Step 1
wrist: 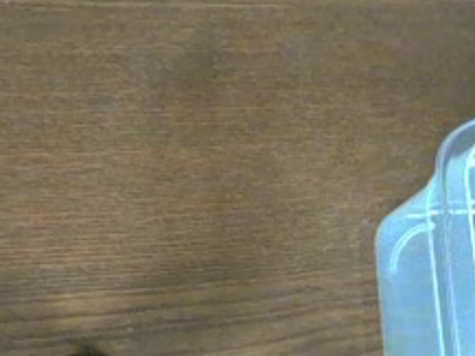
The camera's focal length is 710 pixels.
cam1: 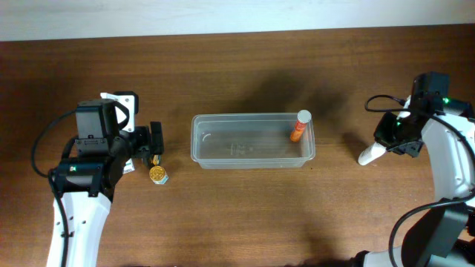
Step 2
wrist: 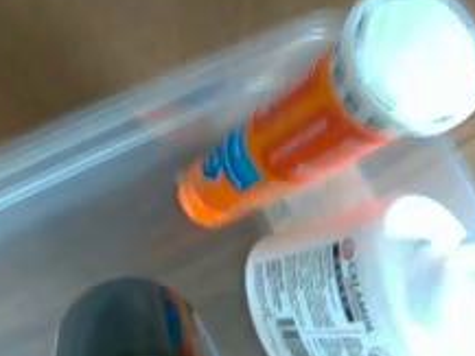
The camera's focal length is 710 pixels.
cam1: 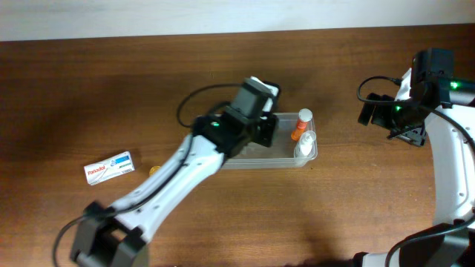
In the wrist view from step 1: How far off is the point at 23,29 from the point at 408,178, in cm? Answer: 19.5 cm.
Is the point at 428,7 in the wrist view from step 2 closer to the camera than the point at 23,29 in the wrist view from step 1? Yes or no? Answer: Yes.
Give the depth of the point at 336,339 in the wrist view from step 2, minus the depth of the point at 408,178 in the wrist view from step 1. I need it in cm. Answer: -11.8 cm.
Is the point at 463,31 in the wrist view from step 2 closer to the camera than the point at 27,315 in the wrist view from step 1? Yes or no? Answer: Yes.
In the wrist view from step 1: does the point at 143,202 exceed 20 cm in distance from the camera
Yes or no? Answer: Yes.
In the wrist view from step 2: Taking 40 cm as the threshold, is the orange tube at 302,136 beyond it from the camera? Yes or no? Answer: No.
